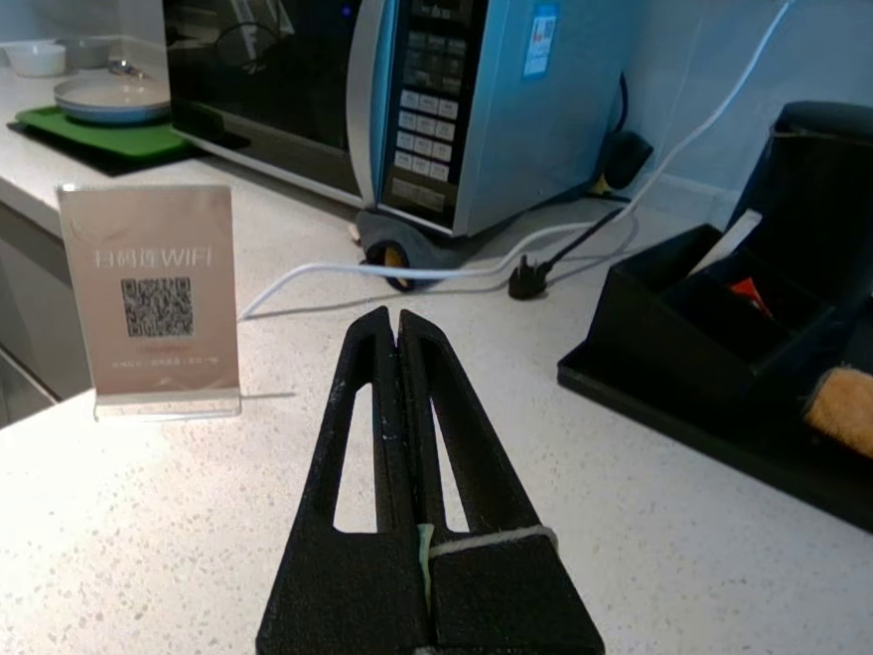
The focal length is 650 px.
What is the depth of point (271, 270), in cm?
63.7
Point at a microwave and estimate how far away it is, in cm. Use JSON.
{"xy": [423, 107], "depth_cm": 60.7}
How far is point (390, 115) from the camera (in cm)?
63.3
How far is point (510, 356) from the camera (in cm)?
53.3
